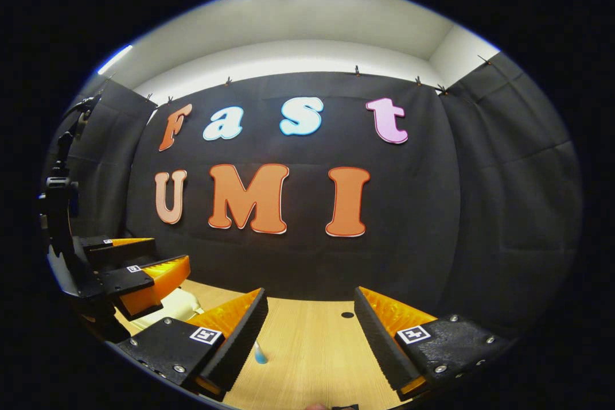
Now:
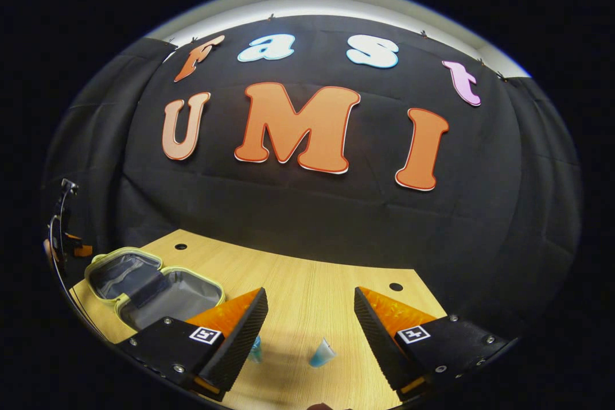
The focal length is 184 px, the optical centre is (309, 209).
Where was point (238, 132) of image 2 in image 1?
[209, 205]
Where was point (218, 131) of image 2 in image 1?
[195, 204]
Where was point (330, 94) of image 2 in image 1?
[266, 171]
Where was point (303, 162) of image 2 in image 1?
[255, 227]
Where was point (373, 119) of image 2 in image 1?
[301, 185]
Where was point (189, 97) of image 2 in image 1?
[171, 172]
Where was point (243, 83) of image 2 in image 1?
[208, 163]
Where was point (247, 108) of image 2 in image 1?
[213, 186]
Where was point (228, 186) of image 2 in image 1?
[207, 245]
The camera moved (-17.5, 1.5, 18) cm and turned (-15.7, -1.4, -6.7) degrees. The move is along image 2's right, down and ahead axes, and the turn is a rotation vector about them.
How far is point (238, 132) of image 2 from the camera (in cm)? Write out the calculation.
Match in image 1: (209, 205)
Lens distortion: too large to triangulate
Estimated depth ≈ 49.6 cm
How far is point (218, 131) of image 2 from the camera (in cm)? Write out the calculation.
Match in image 1: (195, 204)
Lens distortion: too large to triangulate
Estimated depth ≈ 49.9 cm
